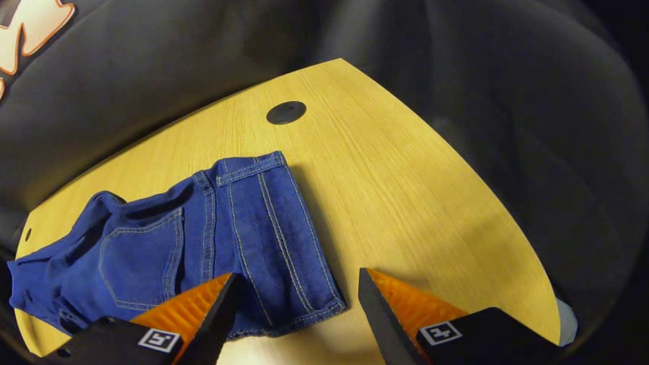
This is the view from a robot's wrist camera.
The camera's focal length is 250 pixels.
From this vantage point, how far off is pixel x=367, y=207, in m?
0.201 metres.
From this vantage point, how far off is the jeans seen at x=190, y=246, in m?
0.176 metres.
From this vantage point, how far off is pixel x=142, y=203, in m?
0.189 metres.
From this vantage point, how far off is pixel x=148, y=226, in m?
0.198 metres.
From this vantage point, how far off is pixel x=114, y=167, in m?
0.339 metres.
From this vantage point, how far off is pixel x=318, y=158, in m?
0.249 metres.
